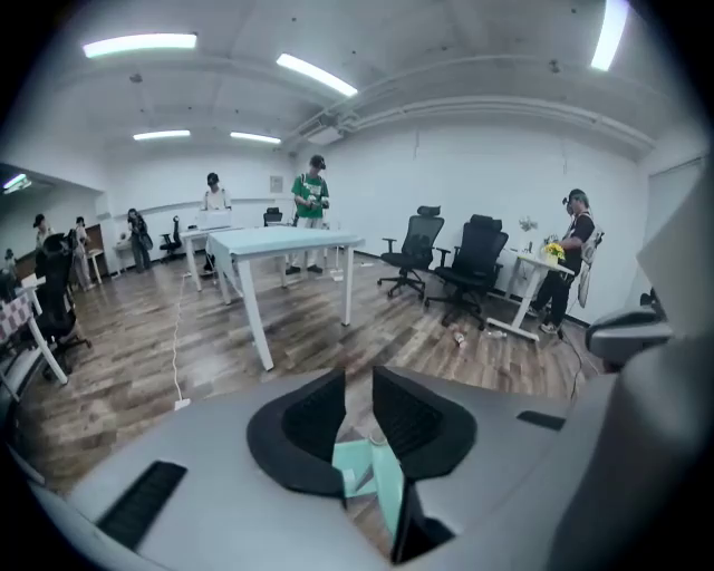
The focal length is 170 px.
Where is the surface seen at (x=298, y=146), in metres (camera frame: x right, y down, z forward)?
(-1.977, -4.653, 4.505)

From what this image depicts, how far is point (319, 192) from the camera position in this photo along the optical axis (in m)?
2.305

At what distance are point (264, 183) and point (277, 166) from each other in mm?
694

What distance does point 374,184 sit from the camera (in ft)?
10.924

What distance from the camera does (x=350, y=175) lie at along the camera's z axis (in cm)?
365.1

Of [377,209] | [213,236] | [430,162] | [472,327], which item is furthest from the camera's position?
[377,209]

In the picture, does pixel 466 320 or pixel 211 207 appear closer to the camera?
pixel 466 320

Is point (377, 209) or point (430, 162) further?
point (377, 209)

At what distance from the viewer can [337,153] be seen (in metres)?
3.718

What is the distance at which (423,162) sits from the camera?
2552 millimetres

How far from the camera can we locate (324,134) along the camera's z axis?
3099mm

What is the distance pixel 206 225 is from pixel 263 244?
76.10 inches

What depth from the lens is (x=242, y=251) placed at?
24.51 inches

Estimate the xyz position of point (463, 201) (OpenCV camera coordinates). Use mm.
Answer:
(1729, -1386, 2325)

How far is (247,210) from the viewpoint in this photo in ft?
14.093

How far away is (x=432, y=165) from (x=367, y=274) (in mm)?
2288

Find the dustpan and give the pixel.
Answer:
(364, 470)

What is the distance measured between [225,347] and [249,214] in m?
4.865
